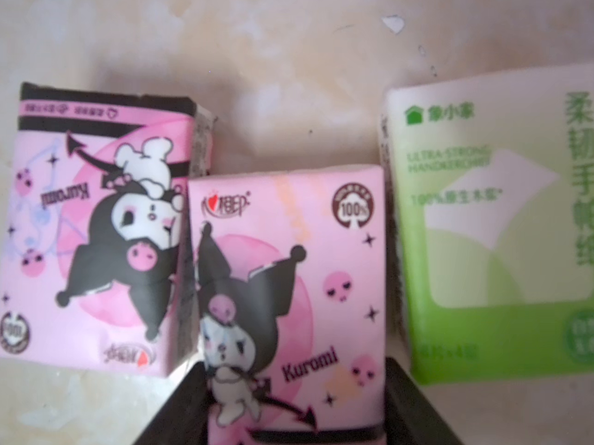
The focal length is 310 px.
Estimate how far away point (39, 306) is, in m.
0.084
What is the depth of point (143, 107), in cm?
8.3
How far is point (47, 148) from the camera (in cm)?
8.4
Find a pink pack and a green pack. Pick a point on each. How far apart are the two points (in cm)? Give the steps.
Pink pack: pixel (286, 232), depth ≈ 7.9 cm
Green pack: pixel (496, 141), depth ≈ 7.6 cm
Offset in the image plane ≈ 5.6 cm
Depth offset = 7.9 − 7.6 = 0.3 cm
Straight-line distance = √(offset in the image plane² + depth offset²) = √(5.6² + 0.3²) = 5.6 cm
